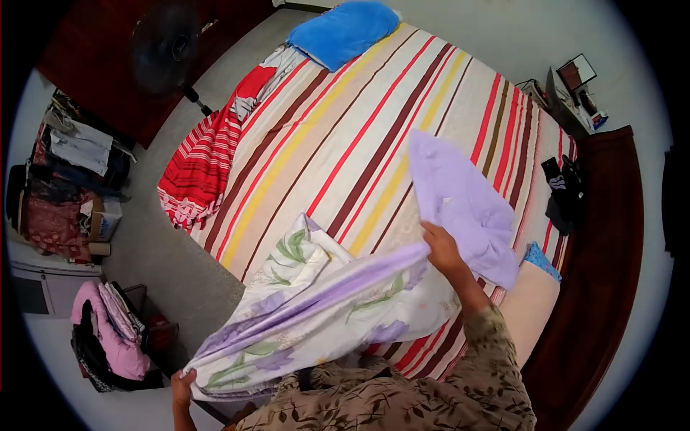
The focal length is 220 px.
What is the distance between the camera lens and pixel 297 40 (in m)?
0.911

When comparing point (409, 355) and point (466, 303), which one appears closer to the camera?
point (466, 303)

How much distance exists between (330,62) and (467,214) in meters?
0.934

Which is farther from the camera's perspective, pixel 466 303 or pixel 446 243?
pixel 446 243

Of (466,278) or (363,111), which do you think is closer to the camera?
(466,278)

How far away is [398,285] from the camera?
22.54 inches

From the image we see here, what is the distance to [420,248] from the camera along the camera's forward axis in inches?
20.06

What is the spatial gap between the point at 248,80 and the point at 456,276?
1147mm

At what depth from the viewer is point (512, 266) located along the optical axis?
2.173 feet

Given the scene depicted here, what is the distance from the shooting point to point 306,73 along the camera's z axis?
95.7 centimetres

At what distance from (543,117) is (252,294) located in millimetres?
1882

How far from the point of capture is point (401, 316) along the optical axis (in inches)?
26.90

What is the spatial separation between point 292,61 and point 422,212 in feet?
3.266

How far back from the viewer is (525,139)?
0.879m

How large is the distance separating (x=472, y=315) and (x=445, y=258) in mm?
152

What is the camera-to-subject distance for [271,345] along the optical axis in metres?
0.436

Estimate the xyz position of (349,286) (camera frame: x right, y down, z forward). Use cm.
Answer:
(1.4, 19.5, 48.7)

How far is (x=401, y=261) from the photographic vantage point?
49.2cm

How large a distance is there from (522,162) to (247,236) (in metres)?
1.356

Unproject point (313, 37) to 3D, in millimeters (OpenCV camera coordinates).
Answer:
(-150, -834, 882)

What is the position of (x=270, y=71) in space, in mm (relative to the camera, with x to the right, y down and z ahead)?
(-371, -667, 935)

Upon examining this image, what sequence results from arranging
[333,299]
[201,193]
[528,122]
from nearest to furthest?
[333,299], [201,193], [528,122]

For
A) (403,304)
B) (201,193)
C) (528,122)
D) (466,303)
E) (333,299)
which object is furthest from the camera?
(528,122)
